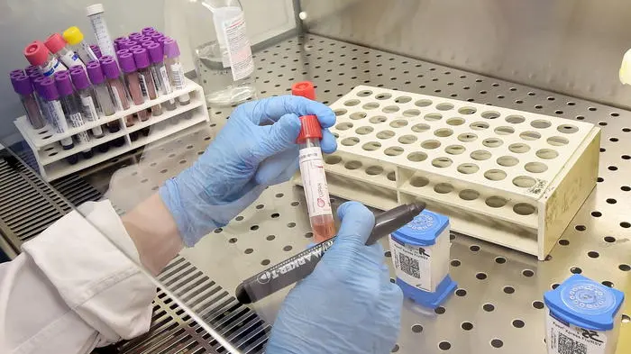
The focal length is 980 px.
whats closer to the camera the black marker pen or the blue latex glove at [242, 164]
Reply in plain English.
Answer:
For the black marker pen versus the blue latex glove at [242, 164], closer to the camera is the black marker pen.
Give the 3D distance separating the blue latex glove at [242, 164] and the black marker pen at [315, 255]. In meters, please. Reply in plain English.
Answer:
The blue latex glove at [242, 164] and the black marker pen at [315, 255] are 0.150 m apart.
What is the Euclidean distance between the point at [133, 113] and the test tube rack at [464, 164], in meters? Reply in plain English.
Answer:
A straight line from the point at [133, 113] to the test tube rack at [464, 164] would be 0.315 m long.
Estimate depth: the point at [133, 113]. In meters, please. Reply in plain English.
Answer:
The distance between the lens and the point at [133, 113] is 0.893 m.
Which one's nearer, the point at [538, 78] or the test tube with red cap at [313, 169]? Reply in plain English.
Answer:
Comparing the point at [538, 78] with the test tube with red cap at [313, 169], the nearer to the camera is the test tube with red cap at [313, 169].
